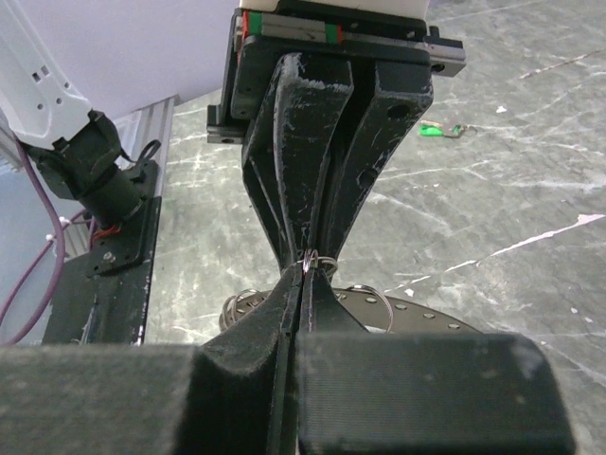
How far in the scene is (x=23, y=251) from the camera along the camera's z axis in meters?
0.576

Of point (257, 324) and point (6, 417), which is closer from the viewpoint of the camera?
point (6, 417)

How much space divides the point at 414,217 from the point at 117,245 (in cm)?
35.1

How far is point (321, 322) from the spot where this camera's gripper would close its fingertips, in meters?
0.058

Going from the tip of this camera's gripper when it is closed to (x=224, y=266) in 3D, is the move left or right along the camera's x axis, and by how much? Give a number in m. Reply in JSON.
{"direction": "left", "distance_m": 0.083}

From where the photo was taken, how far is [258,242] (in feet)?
1.456

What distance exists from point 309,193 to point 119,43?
667mm

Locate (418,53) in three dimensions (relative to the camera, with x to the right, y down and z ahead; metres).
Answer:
(0.037, -0.055, 0.128)

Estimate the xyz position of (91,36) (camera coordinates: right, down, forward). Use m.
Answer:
(-0.337, -0.304, 0.665)

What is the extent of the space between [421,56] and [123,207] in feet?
1.548

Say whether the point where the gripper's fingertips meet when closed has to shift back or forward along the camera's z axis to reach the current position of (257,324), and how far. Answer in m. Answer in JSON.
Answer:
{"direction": "back", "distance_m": 0.058}

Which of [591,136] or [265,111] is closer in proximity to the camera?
[265,111]

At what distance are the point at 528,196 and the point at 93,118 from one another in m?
0.452

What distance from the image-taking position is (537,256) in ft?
1.076

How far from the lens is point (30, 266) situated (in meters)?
0.537

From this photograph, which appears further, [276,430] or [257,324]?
[257,324]

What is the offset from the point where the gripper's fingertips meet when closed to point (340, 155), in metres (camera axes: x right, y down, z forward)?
(0.012, -0.044, 0.000)

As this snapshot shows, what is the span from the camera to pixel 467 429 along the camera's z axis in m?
0.029

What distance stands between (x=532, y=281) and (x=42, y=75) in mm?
467

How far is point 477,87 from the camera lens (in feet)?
1.628

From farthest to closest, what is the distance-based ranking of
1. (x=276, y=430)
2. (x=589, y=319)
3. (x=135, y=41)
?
1. (x=135, y=41)
2. (x=589, y=319)
3. (x=276, y=430)

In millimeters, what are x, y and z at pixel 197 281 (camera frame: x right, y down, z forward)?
(-110, 56, 436)

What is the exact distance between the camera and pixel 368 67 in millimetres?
127

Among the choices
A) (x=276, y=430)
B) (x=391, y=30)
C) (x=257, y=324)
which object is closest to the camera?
(x=276, y=430)

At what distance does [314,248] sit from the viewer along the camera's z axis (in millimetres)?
173

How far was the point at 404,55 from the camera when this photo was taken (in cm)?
12.6
